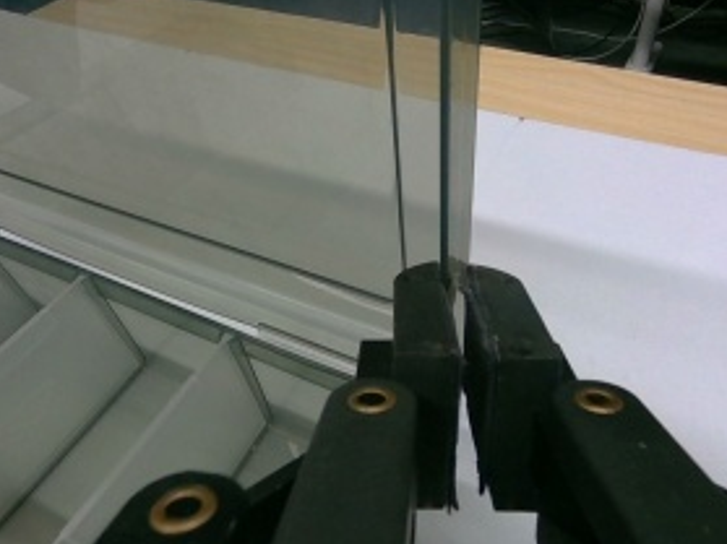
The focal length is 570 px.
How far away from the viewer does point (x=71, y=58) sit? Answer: Estimated at 5.2 inches.
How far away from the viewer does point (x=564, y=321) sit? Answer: Estimated at 6.9 inches.
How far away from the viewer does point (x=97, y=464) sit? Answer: Estimated at 6.4 inches.
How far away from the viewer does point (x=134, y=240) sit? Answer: Estimated at 6.6 inches.
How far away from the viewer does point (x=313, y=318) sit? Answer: Estimated at 5.1 inches.
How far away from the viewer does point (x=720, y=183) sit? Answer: Estimated at 8.2 inches.
